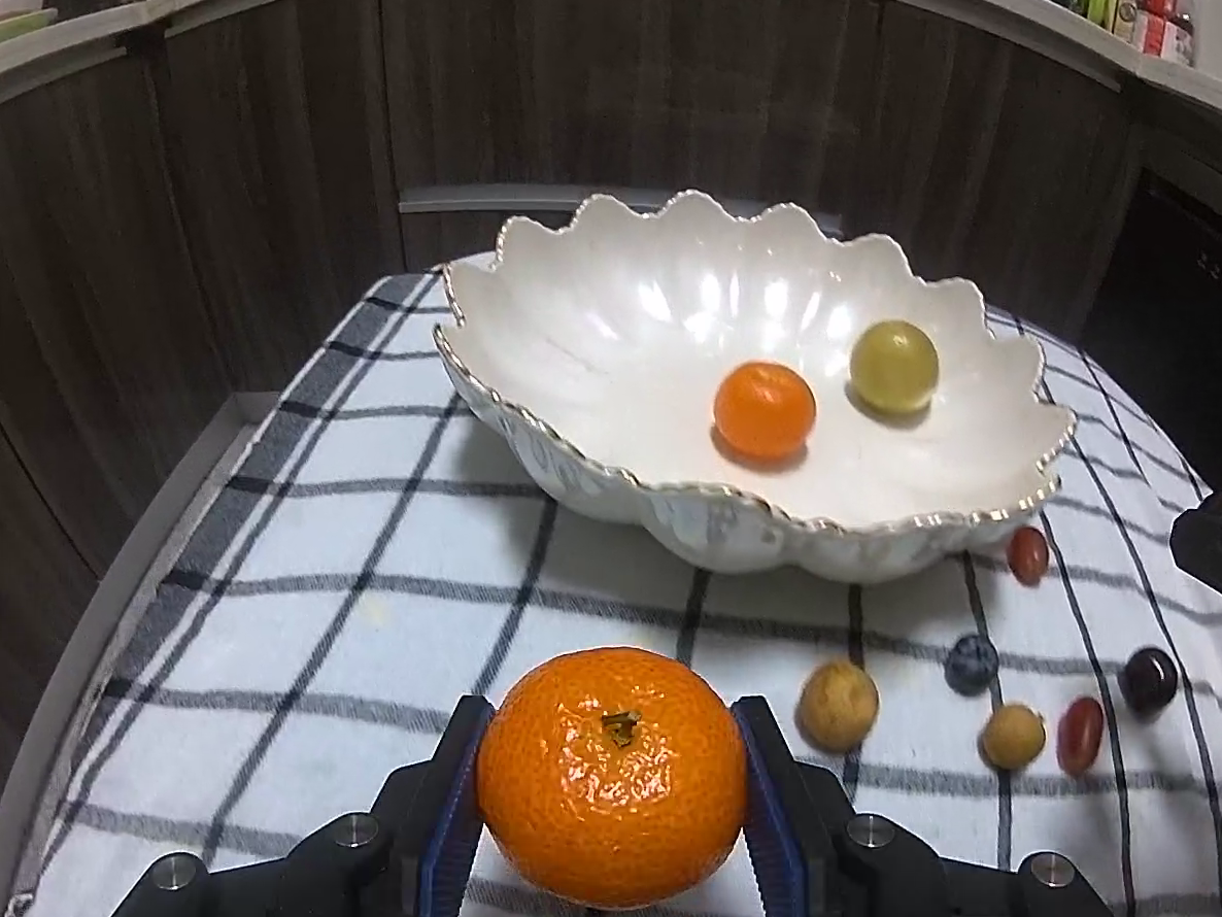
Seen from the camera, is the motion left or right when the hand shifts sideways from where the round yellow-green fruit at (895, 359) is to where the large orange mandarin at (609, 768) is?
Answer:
Left
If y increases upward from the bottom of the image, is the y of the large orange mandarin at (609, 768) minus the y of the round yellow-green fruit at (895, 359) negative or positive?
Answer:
Negative
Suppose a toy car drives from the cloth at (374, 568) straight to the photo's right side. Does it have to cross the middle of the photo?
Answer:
Yes
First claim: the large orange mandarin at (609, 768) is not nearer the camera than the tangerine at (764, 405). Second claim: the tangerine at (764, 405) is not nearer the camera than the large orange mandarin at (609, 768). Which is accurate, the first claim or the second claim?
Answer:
The second claim
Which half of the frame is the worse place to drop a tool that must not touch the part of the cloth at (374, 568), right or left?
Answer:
Left
